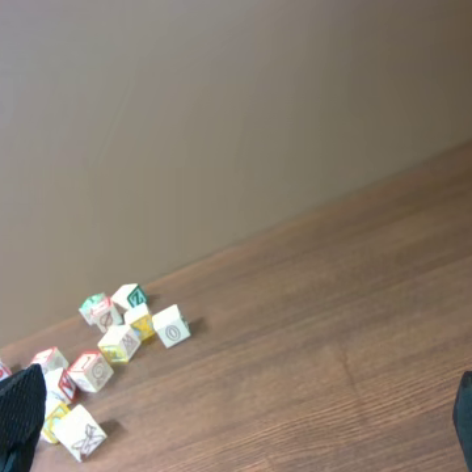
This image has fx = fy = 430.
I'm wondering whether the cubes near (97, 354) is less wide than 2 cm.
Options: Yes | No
No
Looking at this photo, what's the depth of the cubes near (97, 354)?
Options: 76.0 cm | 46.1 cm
46.1 cm
